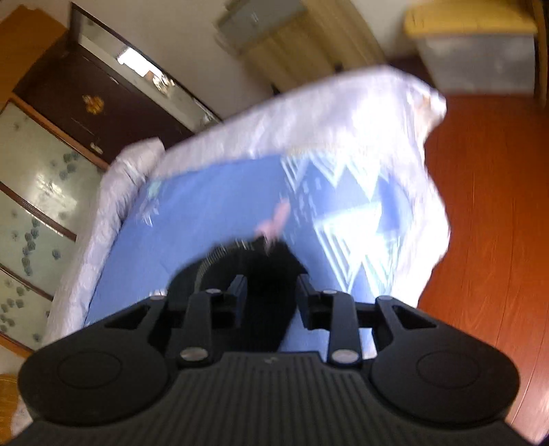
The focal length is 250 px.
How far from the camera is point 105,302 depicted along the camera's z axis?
2.127ft

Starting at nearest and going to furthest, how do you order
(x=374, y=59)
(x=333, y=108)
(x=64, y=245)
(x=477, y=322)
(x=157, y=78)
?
(x=333, y=108) → (x=477, y=322) → (x=374, y=59) → (x=64, y=245) → (x=157, y=78)

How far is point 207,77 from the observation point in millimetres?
1937

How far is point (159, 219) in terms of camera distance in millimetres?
609

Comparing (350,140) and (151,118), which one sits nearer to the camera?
(350,140)

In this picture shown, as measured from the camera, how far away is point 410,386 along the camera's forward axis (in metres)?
0.043

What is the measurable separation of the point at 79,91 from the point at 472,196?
3301 millimetres

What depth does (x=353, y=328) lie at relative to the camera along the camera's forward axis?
0.070 m

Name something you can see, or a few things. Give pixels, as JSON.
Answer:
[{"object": "lidded bin", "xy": [477, 51]}]

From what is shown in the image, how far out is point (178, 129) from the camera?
111.59 inches

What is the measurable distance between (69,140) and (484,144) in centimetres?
307.5

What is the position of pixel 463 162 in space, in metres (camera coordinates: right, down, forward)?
(0.634, -0.207, 0.657)

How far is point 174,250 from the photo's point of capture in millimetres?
456

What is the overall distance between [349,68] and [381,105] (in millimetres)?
759

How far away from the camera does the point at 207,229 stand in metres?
0.406

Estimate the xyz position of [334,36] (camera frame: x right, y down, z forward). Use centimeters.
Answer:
(23.9, -69.4, 74.3)

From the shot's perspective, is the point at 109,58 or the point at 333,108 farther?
the point at 109,58

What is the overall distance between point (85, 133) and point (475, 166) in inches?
120.01
